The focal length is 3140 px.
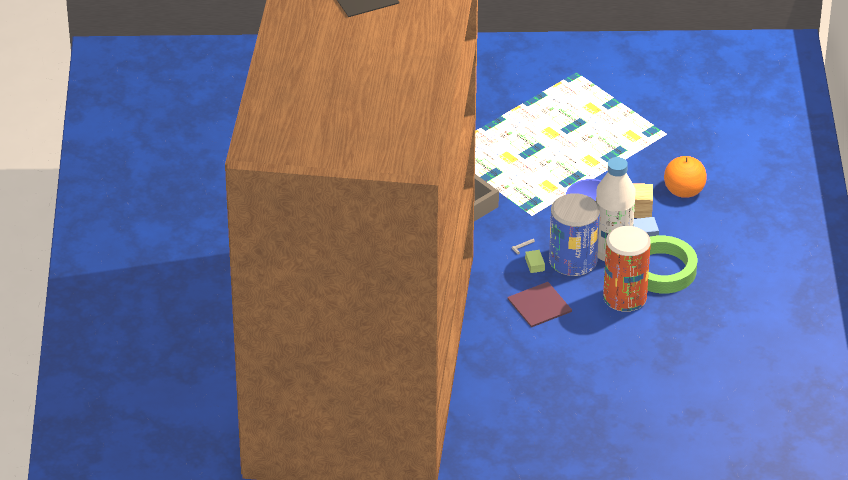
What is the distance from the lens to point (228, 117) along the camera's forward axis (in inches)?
199.17

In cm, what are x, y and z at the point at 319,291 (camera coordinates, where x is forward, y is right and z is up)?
(420.2, -14.0, -6.9)

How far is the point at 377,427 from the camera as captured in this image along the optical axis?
436.4cm

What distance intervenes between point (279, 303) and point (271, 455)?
11.73 inches

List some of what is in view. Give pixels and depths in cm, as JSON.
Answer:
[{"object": "tile", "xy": [539, 304], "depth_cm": 473.0}, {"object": "bottle", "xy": [614, 201], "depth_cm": 472.2}]

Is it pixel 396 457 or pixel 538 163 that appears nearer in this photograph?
pixel 396 457

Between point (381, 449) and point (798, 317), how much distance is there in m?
0.72

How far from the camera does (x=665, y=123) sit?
16.572 feet

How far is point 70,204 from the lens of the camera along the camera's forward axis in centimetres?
490.1

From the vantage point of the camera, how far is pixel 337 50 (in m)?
4.26

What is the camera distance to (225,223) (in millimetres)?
4869

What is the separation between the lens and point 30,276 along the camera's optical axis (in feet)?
18.69

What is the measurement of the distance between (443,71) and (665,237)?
2.353ft

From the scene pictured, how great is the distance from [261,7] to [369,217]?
1.20 m

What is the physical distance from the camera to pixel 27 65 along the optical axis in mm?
6146

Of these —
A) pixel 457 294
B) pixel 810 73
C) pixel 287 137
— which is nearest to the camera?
pixel 287 137

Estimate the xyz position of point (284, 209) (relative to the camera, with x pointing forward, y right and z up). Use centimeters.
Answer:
(411.1, -18.3, 4.0)

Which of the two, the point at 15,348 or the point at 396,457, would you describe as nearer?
the point at 396,457
